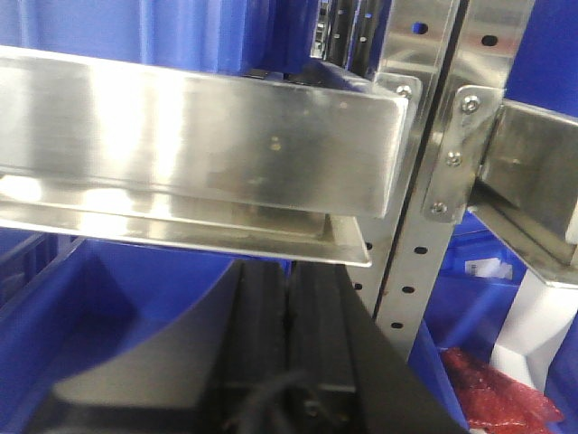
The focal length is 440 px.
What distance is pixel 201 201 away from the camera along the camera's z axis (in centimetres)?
27.2

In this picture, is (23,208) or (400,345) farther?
(400,345)

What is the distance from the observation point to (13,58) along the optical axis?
22.6 centimetres

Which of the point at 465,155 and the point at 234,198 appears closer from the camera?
the point at 234,198

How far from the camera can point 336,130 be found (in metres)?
0.242

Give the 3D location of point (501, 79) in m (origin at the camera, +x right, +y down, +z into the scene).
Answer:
(0.174, -0.092, 0.350)

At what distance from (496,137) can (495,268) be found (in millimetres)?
712

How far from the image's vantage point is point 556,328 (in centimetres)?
91.5

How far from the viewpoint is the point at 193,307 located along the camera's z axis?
93 mm

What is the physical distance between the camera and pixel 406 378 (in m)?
0.074

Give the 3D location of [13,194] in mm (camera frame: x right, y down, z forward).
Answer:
(-158, -2, 267)

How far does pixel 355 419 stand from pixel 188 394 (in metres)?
0.025

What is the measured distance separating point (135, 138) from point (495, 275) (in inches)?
37.21

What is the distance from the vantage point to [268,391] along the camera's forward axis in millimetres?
75

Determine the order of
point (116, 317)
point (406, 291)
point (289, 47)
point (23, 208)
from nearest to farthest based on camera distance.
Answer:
1. point (23, 208)
2. point (406, 291)
3. point (289, 47)
4. point (116, 317)

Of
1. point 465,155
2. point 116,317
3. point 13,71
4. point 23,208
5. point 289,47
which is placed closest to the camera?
point 13,71

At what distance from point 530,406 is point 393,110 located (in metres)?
0.823

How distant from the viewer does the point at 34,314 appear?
0.708 meters

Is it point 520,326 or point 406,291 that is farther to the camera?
point 520,326

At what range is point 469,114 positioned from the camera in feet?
1.186

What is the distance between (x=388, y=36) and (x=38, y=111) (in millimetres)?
254

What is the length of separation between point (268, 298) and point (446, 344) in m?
1.019

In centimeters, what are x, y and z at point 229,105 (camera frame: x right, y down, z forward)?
(-2.6, -4.9, 23.5)
